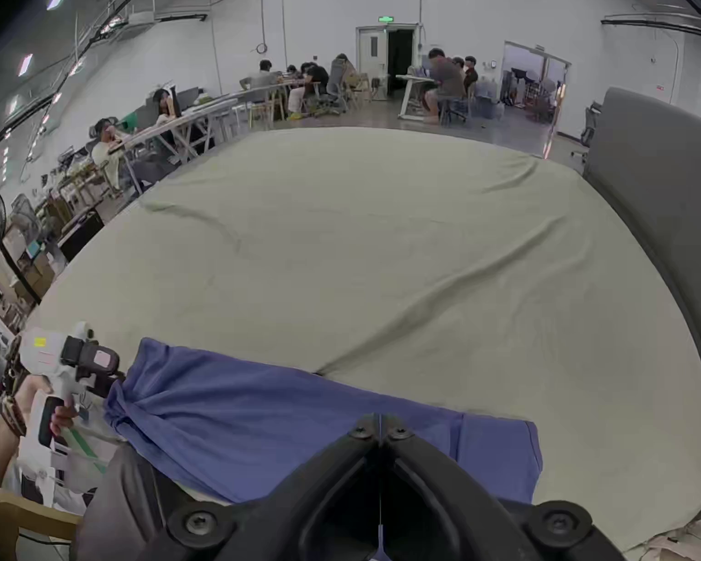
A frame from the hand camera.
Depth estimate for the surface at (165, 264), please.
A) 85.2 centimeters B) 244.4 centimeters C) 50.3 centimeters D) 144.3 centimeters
C
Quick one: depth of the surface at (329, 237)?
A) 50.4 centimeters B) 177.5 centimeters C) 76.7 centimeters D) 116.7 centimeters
A
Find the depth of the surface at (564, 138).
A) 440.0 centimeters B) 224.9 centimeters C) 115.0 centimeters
A
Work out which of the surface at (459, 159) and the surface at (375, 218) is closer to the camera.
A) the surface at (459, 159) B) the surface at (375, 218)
B
